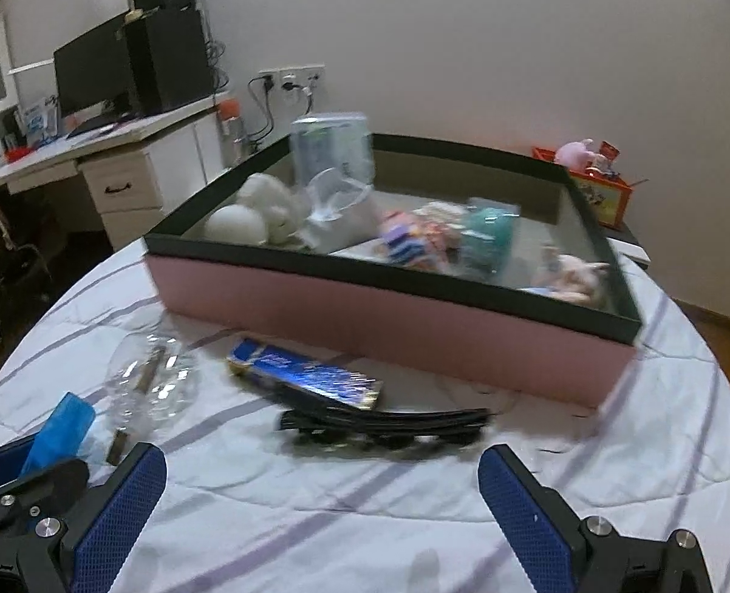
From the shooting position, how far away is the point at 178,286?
21.1cm

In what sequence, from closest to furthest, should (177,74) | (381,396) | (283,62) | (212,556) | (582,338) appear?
(212,556)
(582,338)
(381,396)
(177,74)
(283,62)

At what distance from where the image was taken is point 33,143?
1.34 m

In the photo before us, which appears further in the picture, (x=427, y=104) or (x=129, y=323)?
(x=427, y=104)

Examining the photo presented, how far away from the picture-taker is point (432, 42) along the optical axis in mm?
1026

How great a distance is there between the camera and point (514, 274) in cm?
25.8

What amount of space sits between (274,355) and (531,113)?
130.3 cm

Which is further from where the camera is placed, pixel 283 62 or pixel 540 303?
pixel 283 62

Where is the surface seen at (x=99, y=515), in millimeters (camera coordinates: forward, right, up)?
(57, -59, -48)

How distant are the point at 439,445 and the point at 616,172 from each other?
1430mm

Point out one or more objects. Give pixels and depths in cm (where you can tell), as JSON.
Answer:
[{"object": "clear glass bottle", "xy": [154, 382]}, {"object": "orange toy box", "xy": [603, 190], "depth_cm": 99.1}, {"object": "black hair clip", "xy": [388, 427], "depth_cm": 15.1}, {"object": "blue foil box", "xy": [306, 376], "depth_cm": 17.4}]

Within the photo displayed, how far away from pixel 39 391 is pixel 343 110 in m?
1.30

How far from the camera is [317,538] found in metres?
0.12

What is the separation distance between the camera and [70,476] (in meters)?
0.11

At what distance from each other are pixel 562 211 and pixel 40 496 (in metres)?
0.42

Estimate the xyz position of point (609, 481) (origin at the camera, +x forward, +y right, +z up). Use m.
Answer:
(0.135, 0.121, -0.082)

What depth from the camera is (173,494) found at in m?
0.13

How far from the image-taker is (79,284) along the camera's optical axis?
0.26 metres
